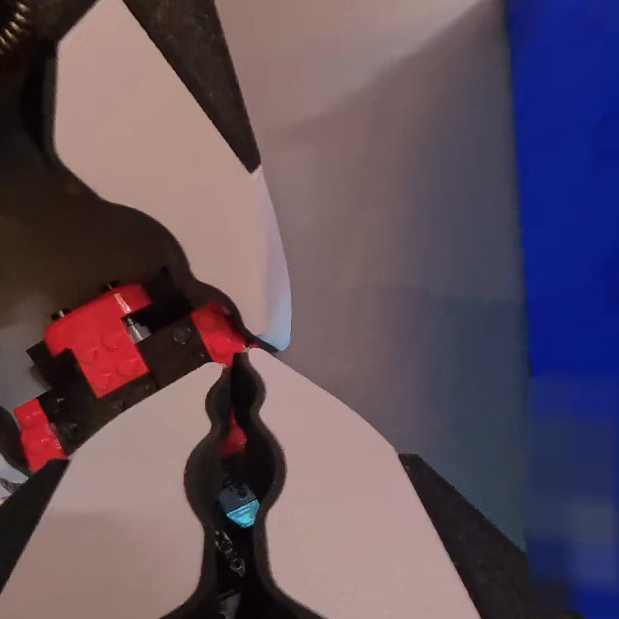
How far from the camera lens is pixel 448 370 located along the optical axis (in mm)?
172

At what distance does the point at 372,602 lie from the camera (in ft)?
0.217

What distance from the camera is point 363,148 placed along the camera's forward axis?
175 mm

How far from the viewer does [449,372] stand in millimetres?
172

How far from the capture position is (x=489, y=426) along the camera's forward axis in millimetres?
172

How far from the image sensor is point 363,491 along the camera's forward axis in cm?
8.6

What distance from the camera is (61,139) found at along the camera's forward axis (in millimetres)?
103

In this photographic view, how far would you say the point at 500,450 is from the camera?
0.171m

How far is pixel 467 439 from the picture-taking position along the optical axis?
17.1cm
